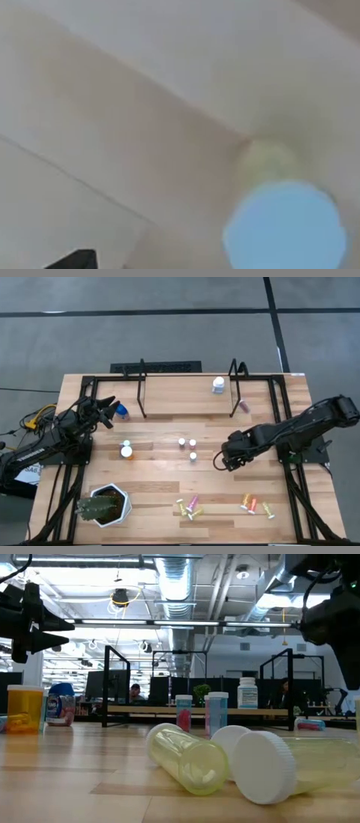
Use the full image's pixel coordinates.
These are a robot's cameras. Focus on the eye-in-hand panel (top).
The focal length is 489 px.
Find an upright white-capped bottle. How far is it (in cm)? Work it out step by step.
Location: (285, 233)
Edges: (235, 210), (345, 232)
Size in the image = sqrt((345 - 235)^2 + (232 - 210)^2) = 112 px
True size: about 2.5 cm
Depth = focal length * true size / size in the image = 489 * 2.5 / 112 = 10.9 cm
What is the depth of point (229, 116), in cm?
16.0
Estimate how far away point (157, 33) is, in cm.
15.3
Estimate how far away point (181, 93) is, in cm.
15.9
